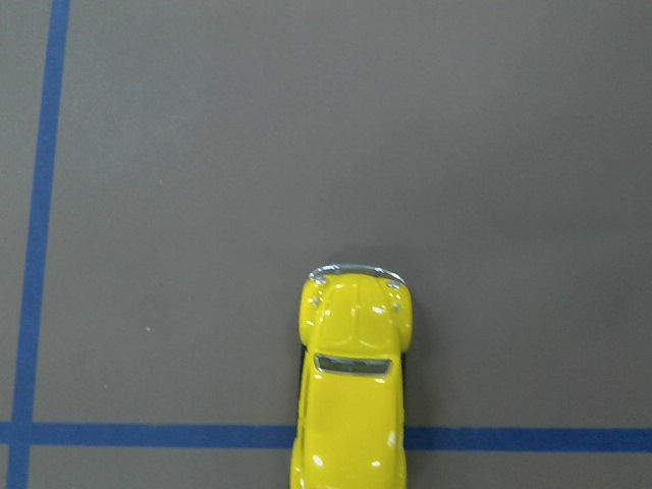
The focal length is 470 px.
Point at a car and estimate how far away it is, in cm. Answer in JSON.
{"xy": [357, 306], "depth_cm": 19.8}
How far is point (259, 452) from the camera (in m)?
0.215
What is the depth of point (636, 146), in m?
0.231
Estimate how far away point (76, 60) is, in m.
0.251
